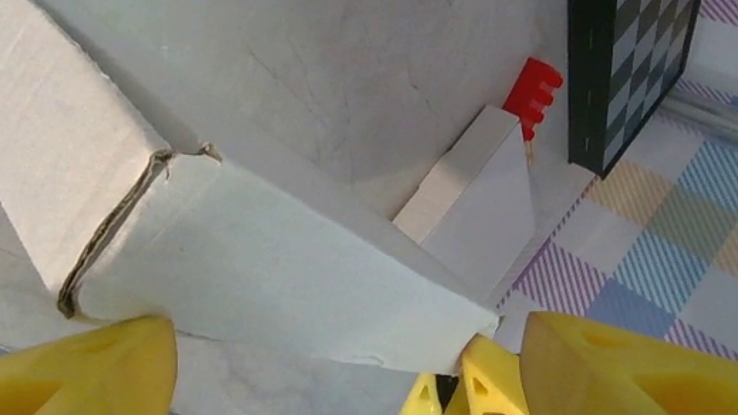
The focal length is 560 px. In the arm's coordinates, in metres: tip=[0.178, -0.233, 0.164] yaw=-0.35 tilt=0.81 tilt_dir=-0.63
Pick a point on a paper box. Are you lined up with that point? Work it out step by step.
Paper box: pixel (249, 259)
Going straight down, the gripper lands at: (262, 271)
Error right in the picture ≈ -0.002 m
Error up in the picture ≈ 0.005 m
Picture right, in the arm's axes = (cos(yaw), sin(yaw)) = (cos(-0.35), sin(-0.35)) = (0.939, -0.343)
Picture up, in the arm's axes = (-sin(yaw), cos(yaw)) = (0.343, 0.939)
Move = error right × picture right + error up × picture up = -0.002 × (0.939, -0.343) + 0.005 × (0.343, 0.939) = (0.000, 0.005) m
Goal = tip + move = (0.178, -0.233) + (0.000, 0.005) = (0.178, -0.228) m
Length of the move = √(0.000² + 0.005²) = 0.005 m
Lined up (within 0.02 m)? 0.005 < 0.02, so yes
